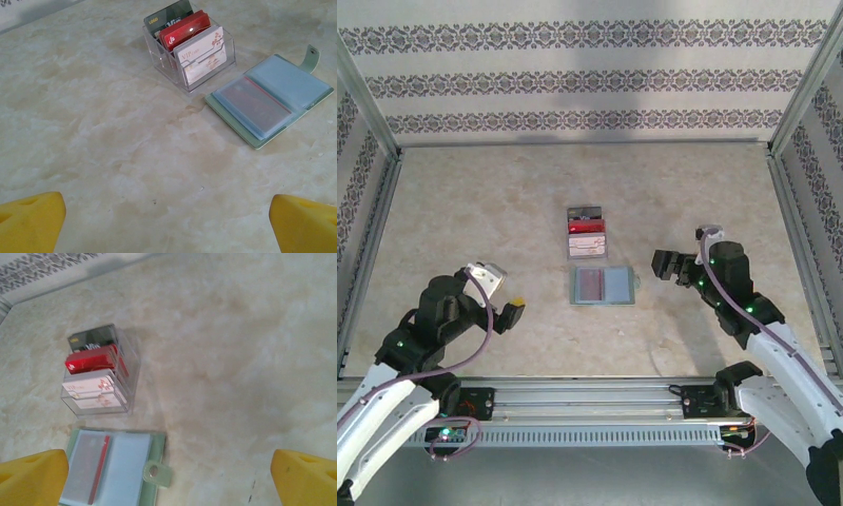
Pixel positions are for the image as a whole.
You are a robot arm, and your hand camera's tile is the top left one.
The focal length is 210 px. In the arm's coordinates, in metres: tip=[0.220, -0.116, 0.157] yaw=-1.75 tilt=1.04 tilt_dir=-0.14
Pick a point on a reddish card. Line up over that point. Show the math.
Reddish card: at (254, 106)
Spot straight below the gripper: (175, 237)
Error right in the picture ≈ 0.112 m
Error up in the picture ≈ 0.160 m
Picture right, in the arm's axes = (cos(yaw), sin(yaw)) = (cos(-1.75), sin(-1.75)) = (-0.178, -0.984)
Picture up, in the arm's axes = (-sin(yaw), cos(yaw)) = (0.984, -0.178)
Move = error right × picture right + error up × picture up = 0.112 × (-0.178, -0.984) + 0.160 × (0.984, -0.178) = (0.138, -0.139) m
Target = tip + move = (0.220, -0.116) + (0.138, -0.139) = (0.358, -0.255) m
Distance to move = √(0.138² + (-0.139)²) = 0.196 m
Already lined up (within 0.02 m)? 0.196 ≥ 0.02, so no
